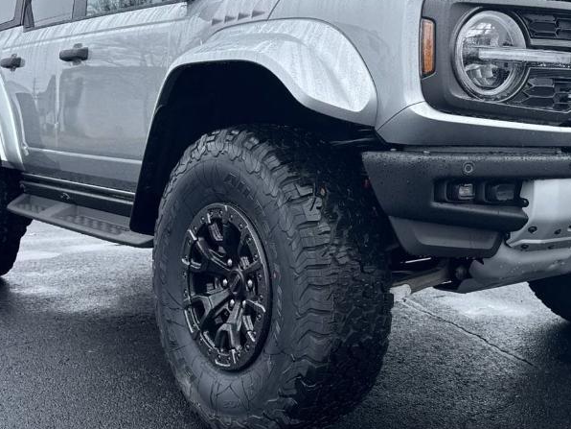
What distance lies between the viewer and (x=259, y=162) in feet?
8.05

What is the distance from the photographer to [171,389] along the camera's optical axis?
125 inches

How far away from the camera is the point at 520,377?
319 centimetres

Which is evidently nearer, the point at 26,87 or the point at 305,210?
the point at 305,210

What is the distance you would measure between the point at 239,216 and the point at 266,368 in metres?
0.47

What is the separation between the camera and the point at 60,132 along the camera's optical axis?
13.3ft

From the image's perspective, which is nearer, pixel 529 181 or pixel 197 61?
pixel 529 181

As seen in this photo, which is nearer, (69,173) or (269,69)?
(269,69)

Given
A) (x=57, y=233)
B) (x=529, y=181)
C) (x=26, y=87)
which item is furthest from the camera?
(x=57, y=233)

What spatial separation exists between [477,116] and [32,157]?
285 cm

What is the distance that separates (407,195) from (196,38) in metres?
1.19

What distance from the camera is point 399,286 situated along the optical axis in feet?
8.53

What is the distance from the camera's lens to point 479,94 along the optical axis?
7.27ft

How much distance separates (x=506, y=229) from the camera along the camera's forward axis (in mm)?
2175

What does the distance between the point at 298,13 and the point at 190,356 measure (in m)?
1.20

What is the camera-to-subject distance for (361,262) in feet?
7.60

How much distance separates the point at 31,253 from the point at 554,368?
424cm

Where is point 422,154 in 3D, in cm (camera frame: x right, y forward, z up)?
(37, 218, 16)

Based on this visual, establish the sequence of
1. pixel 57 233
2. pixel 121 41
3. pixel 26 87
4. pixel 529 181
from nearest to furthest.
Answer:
pixel 529 181
pixel 121 41
pixel 26 87
pixel 57 233

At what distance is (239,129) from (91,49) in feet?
4.57

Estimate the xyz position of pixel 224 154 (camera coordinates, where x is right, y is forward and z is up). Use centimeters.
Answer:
(-19, 259, 19)

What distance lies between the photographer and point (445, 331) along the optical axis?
389 centimetres

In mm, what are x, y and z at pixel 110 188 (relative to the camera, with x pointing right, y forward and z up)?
(-772, 3676, 118)
